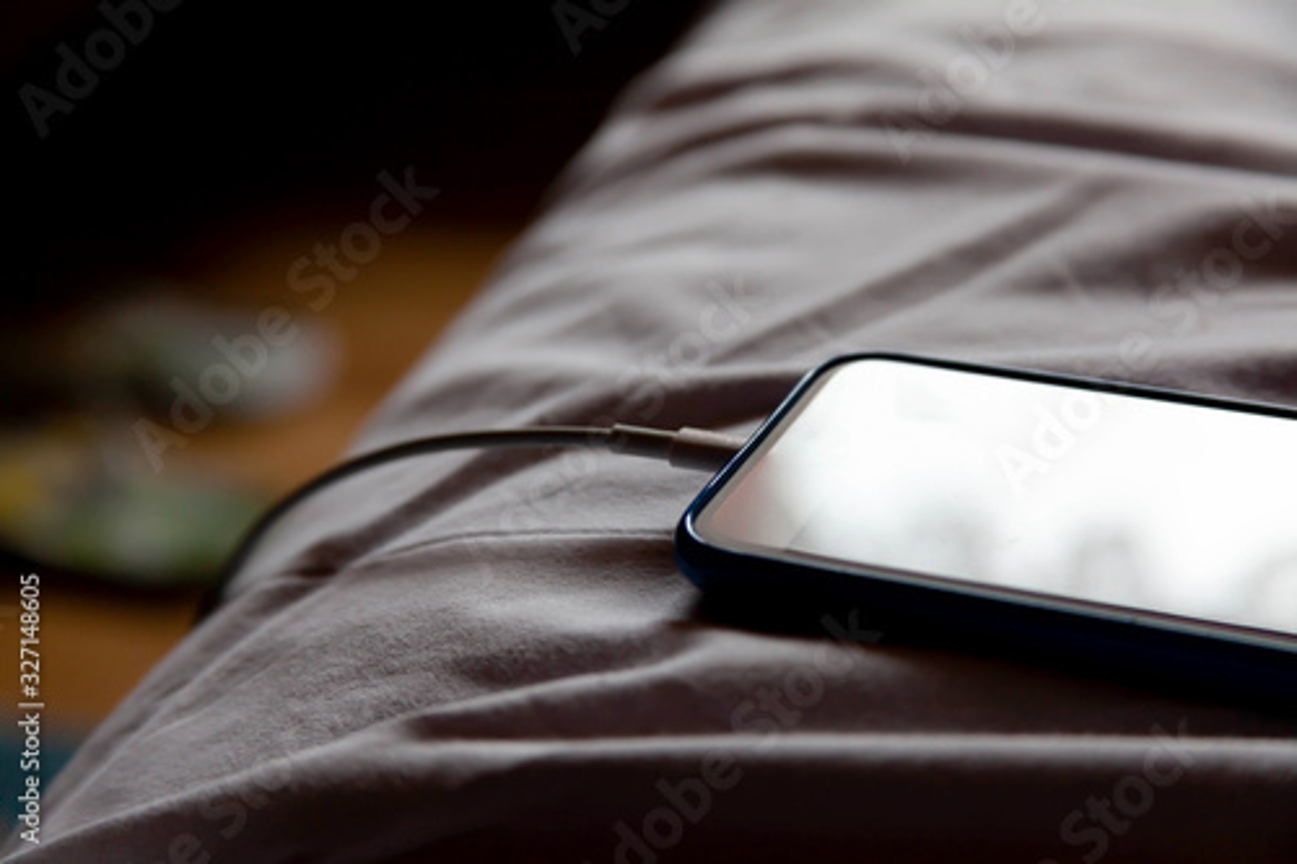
> Find the depth of the charging cable at pixel (x=478, y=439). Use cm. Reply in plain English.
The camera is separated from the charging cable at pixel (x=478, y=439) by 58.4 cm.
> Camera-to-spot at (x=776, y=722) range, in cm? Reply in plain English.
The spot at (x=776, y=722) lies at roughly 49.0 cm from the camera.
> Do you think the spot at (x=719, y=229) or the spot at (x=828, y=424) is closer to the camera? Reply in plain English.
Weighing the spot at (x=719, y=229) against the spot at (x=828, y=424) for camera distance, the nearer is the spot at (x=828, y=424).
> Quick one: depth of the spot at (x=821, y=387), in cm? Reply in plain English.
In camera coordinates, the spot at (x=821, y=387) has a depth of 56.2 cm.
> Next, the distance between the spot at (x=828, y=424) and the charging cable at pixel (x=478, y=439). Use cm. Reply in plain English.
The spot at (x=828, y=424) and the charging cable at pixel (x=478, y=439) sit about 9.8 cm from each other.
